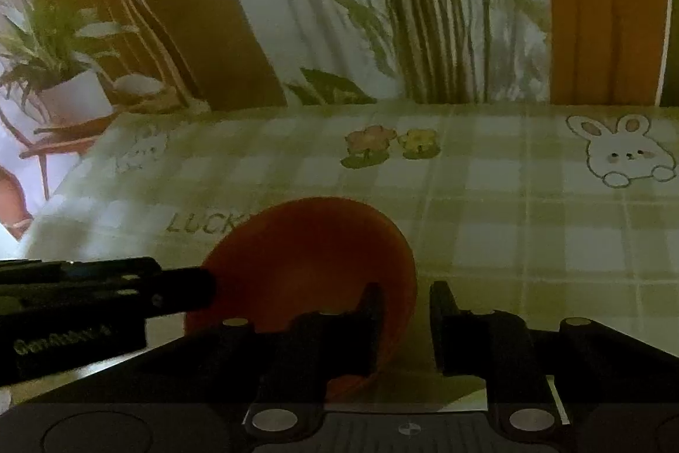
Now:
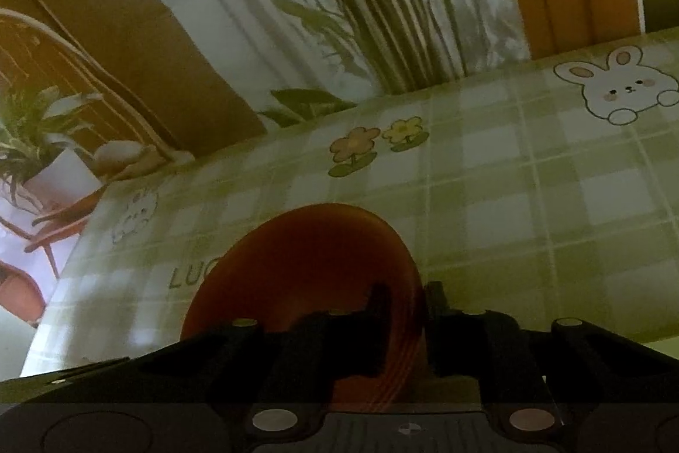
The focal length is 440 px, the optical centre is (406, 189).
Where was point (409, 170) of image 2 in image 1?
[415, 178]
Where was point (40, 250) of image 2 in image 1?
[35, 159]
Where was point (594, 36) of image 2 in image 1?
[612, 97]
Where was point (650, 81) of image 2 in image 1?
[650, 153]
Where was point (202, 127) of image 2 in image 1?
[225, 83]
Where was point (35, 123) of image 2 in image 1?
[65, 38]
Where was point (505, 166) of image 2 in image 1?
[503, 197]
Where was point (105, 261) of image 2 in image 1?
[105, 188]
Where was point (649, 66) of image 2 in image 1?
[653, 139]
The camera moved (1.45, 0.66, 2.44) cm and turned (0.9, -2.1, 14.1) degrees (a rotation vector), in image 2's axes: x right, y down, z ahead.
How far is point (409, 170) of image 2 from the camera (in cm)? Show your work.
In image 1: (415, 178)
Lens distortion: small
With the camera's turn undone = (415, 178) rotated by (-0.9, 2.1, -14.1) degrees = (429, 181)
Disparity in x = 429 - 409 = 20 px
Pixels from centre = 429 - 406 = 23 px
Depth = (focal length * move right - pixels from centre * move ahead) / disparity = (440 * 1.45 - 23 * 2.44) / 20 = (638 - 56.12) / 20 = 581.88 / 20 = 29.1 cm
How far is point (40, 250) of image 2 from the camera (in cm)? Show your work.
In image 1: (35, 159)
Lens distortion: too large to triangulate
Depth by eye: about 57.8 cm
